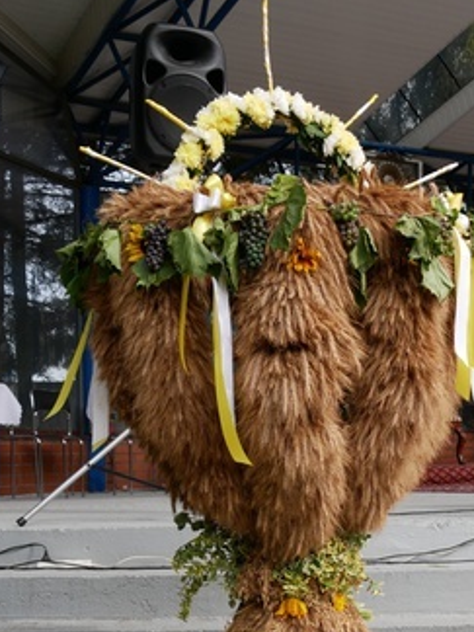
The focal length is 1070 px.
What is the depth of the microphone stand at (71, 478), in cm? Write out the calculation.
Edges: (16, 526), (130, 430)
Physical span: about 45.7 cm
Span in pixels = sqrt((130 - 16)^2 + (526 - 430)^2) = 149 px
Distance from the camera = focal length * physical span / span in pixels = 1070 * 45.7 / 149 = 328.2 cm
